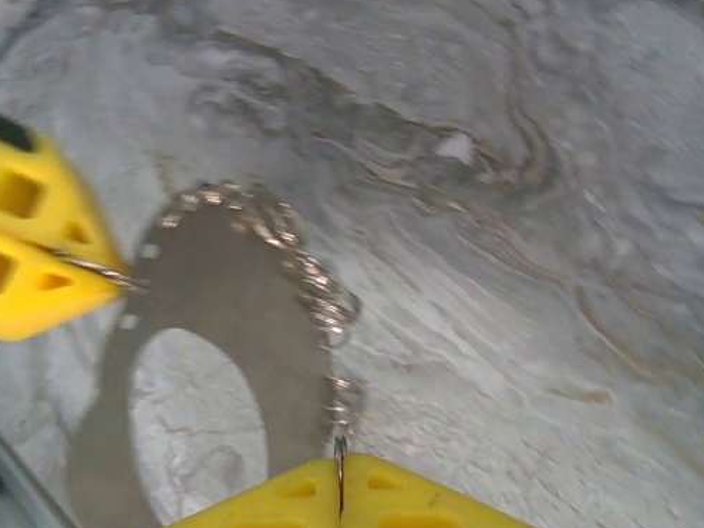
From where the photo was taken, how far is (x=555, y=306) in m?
0.258

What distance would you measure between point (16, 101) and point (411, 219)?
444 mm

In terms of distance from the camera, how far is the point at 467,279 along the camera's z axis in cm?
28.0

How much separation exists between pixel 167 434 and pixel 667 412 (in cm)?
24.8

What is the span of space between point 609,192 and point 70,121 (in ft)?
1.421

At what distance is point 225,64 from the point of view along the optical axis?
428 mm

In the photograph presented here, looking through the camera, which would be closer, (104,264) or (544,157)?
(104,264)

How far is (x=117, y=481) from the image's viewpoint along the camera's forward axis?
1.001 feet

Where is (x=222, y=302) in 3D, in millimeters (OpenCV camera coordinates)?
(-78, 23, 330)

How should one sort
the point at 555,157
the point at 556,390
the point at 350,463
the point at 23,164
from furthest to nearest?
the point at 555,157 → the point at 556,390 → the point at 23,164 → the point at 350,463

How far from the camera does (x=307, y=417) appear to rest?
0.917 feet

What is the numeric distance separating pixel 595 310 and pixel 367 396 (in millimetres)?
113

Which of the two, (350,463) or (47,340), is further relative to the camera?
(47,340)

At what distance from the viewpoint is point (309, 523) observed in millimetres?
69

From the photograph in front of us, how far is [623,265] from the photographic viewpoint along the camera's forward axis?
0.837ft

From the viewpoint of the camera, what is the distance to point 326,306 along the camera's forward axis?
0.304 m

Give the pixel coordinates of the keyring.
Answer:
(233, 306)

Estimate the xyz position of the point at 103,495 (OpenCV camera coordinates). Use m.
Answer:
(-0.141, 0.131, 0.305)
